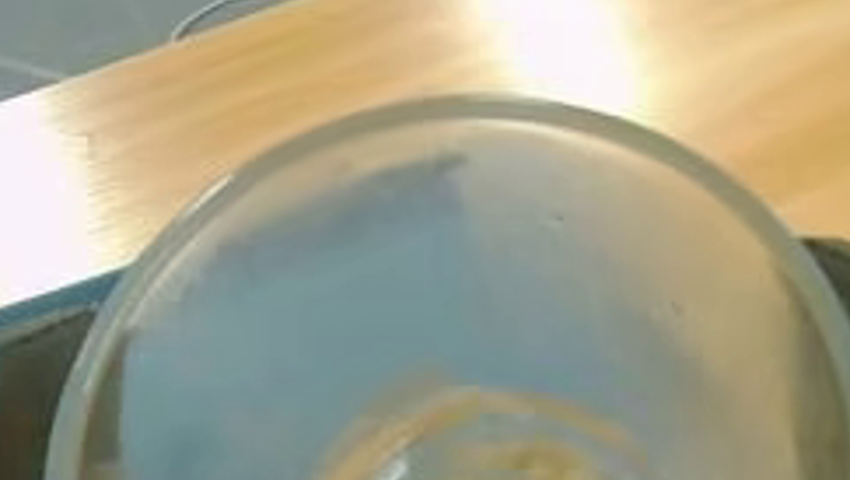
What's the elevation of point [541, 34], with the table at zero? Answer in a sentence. Relative to the table, the height of point [541, 34] is 0.0 cm.
